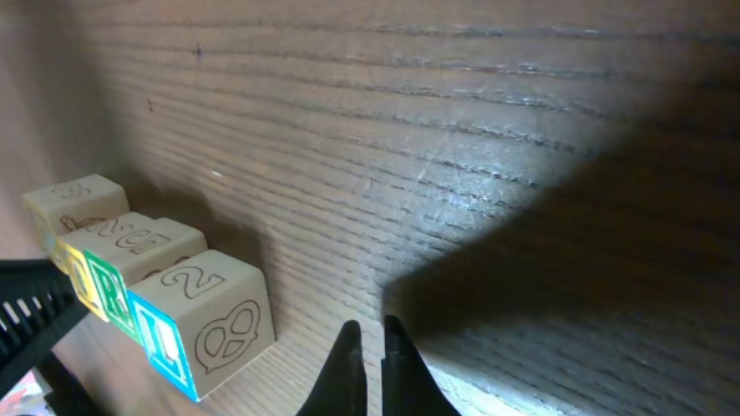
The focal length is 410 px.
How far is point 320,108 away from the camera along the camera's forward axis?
9.0 centimetres

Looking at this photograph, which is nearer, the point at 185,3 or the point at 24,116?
the point at 185,3

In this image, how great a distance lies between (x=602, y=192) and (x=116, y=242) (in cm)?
14.6

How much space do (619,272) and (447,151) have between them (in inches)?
1.35

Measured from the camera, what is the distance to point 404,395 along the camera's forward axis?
62 mm

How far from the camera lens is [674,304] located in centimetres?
6.1

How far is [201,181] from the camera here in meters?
0.13

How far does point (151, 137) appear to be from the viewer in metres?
0.14

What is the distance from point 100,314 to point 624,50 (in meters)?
0.18

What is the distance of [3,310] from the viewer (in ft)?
0.54

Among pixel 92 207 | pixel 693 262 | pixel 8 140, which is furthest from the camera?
pixel 8 140

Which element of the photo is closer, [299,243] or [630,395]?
[630,395]

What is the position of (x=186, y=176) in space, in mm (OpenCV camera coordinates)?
(-63, -11, 136)

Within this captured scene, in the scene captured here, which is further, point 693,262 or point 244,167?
point 244,167

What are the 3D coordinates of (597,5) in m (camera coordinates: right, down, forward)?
(0.031, -0.027, 0.055)

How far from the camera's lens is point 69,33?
0.15m

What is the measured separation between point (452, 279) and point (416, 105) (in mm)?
36

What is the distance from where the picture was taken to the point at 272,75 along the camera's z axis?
0.10m

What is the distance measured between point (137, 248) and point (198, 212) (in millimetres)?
23

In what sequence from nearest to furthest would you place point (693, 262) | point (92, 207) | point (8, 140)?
point (693, 262) → point (92, 207) → point (8, 140)

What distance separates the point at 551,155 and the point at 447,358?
0.171 feet

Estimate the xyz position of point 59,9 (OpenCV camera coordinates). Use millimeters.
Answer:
(-121, -77, 152)

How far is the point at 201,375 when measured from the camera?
4.49 inches
